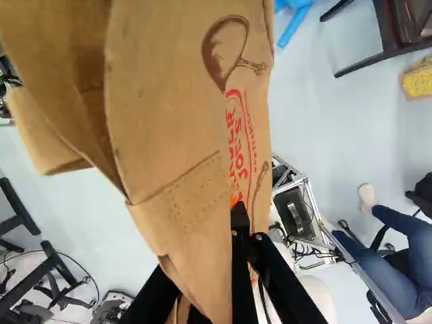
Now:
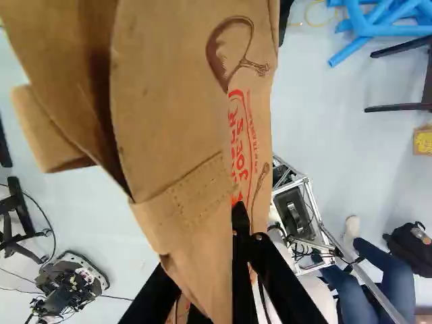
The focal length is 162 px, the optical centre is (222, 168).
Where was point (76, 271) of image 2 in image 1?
[120, 306]
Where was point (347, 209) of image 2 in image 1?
[354, 182]
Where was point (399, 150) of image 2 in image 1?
[389, 102]
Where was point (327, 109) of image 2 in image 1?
[295, 89]
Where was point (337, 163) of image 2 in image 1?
[326, 137]
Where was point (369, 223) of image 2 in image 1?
[385, 185]
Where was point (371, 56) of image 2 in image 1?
[321, 20]
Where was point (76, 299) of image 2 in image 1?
out of view
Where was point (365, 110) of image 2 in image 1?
[335, 76]
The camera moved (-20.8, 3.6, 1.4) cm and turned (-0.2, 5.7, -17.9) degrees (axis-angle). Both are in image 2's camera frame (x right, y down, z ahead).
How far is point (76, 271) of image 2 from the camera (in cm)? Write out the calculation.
In image 1: (120, 306)
Lens distortion: too large to triangulate
Depth by eye: about 145.8 cm
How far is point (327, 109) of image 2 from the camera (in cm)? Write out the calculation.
In image 1: (295, 89)
Lens distortion: small
Corrected for the turn = (295, 89) rotated by (0.2, -5.7, 17.9) degrees = (296, 115)
Shift in x = 296 - 327 = -31 px
Pixels from centre = 296 - 222 = 74 px
Depth = (focal length * move right - pixels from centre * move ahead) / shift = (162 * (-20.8) - 74 * 1.4) / (-31) = (-3369.6 - 103.6) / (-31) = -3473.2 / (-31) = 112.0 cm
